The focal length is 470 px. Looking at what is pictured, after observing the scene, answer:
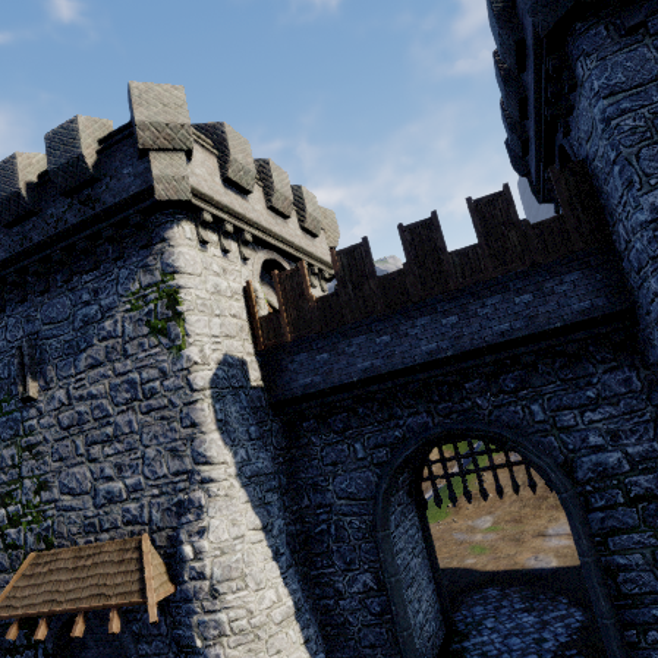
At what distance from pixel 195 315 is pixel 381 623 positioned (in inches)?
380

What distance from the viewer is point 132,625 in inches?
469

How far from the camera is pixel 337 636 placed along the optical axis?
42.8 feet

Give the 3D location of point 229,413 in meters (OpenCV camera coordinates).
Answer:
(-2.54, 2.19, 12.13)

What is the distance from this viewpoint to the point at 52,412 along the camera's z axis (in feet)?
45.4

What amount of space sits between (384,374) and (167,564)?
7.20 meters

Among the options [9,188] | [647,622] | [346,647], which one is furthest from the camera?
[9,188]

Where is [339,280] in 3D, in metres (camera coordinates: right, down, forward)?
(0.31, -1.36, 13.25)

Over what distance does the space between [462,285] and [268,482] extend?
7.24 m

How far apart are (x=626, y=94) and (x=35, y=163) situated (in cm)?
1550

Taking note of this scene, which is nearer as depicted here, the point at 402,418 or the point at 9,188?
the point at 402,418

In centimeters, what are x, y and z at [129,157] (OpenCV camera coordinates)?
(-532, -458, 1286)

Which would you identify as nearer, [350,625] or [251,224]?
[350,625]

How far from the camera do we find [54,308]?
1422 cm

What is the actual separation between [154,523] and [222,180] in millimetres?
9774

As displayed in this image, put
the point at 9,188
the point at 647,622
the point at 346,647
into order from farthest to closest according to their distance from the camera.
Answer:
1. the point at 9,188
2. the point at 346,647
3. the point at 647,622

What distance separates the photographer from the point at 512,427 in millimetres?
11702

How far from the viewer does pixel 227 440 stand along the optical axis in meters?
11.8

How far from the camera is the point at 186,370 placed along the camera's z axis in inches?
472

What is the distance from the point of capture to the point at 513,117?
15948mm

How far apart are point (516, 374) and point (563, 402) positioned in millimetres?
1268

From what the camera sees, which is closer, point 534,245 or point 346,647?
point 534,245

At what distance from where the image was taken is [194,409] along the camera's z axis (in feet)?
38.6
